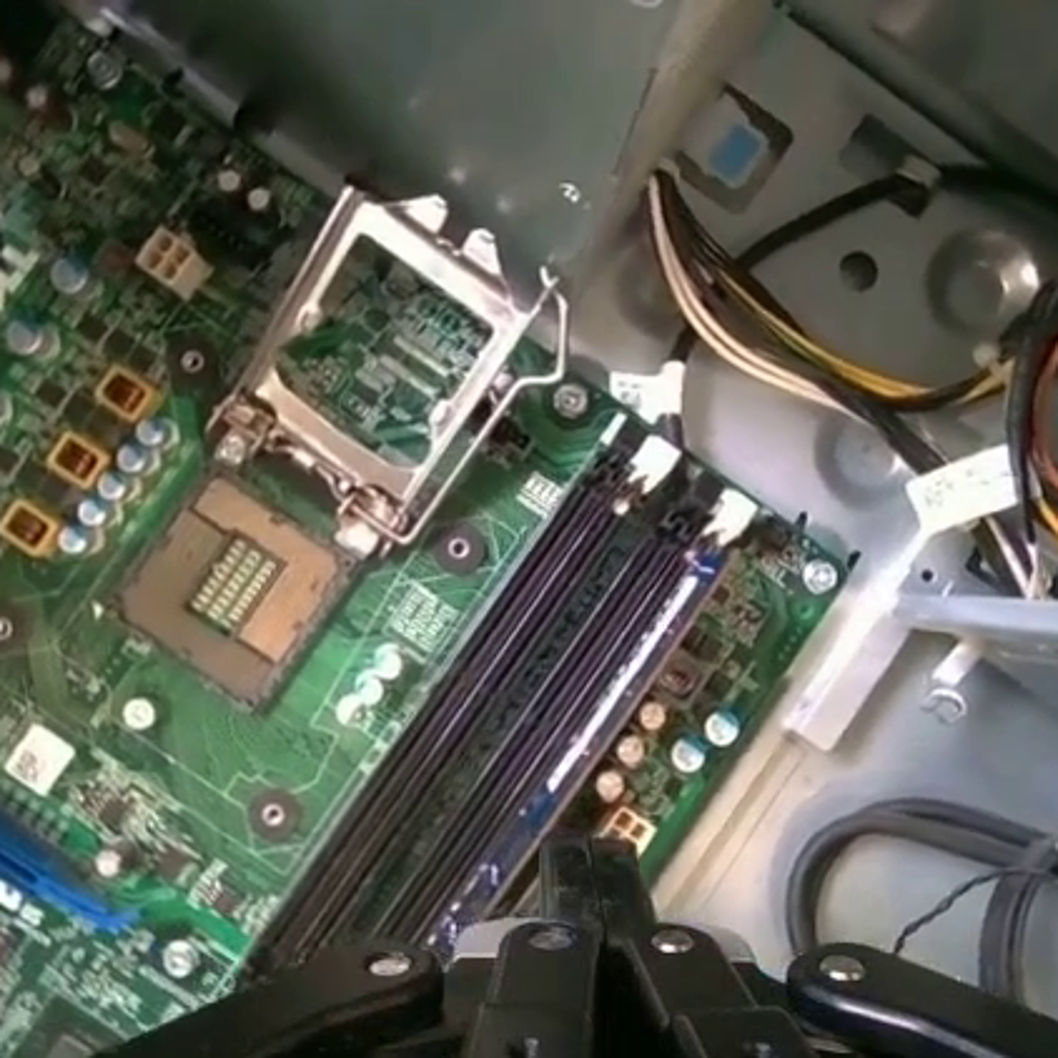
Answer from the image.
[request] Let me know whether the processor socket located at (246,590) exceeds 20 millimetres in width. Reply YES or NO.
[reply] YES
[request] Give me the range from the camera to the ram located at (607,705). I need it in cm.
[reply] 21.7
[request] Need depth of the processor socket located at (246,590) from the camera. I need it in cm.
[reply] 22.6
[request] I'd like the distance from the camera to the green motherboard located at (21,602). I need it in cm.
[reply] 22.4
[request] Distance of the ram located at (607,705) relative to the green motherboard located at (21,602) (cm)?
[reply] 13.5
